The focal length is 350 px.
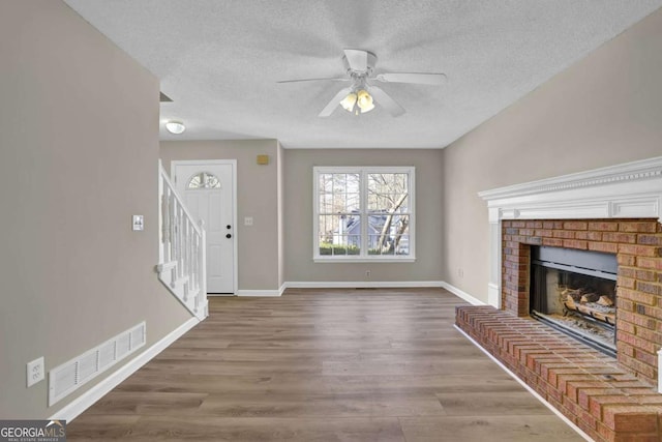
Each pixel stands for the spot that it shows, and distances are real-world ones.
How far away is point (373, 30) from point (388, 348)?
2470 mm

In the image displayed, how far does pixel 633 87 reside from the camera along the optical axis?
213 cm

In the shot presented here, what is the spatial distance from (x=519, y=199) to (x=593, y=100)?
40.5 inches

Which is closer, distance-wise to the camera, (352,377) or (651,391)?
(651,391)

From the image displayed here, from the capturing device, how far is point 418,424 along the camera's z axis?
194cm

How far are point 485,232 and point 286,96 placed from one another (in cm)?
279

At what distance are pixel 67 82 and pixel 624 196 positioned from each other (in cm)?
335

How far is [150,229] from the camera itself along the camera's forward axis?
289 centimetres

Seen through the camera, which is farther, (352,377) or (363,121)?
(363,121)

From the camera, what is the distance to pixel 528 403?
215 cm

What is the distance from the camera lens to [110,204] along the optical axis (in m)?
2.36

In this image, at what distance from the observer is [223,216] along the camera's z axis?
17.3 ft

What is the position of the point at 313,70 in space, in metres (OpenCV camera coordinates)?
(-0.13, -1.18, 2.75)

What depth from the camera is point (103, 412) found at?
2076mm

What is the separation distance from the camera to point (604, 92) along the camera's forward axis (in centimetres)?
235

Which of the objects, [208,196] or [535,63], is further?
[208,196]

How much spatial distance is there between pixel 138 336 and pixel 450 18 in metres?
3.09

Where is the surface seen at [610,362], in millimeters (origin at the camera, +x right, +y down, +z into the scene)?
(1799, 911, 2244)

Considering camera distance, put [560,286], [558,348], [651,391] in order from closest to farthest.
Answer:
[651,391] → [558,348] → [560,286]

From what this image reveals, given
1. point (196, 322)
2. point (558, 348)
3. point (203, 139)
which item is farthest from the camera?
point (203, 139)

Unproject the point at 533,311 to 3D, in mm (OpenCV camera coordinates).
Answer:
(1914, 852, 3305)

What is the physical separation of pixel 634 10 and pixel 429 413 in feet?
8.48

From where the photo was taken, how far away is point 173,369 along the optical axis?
2676 millimetres
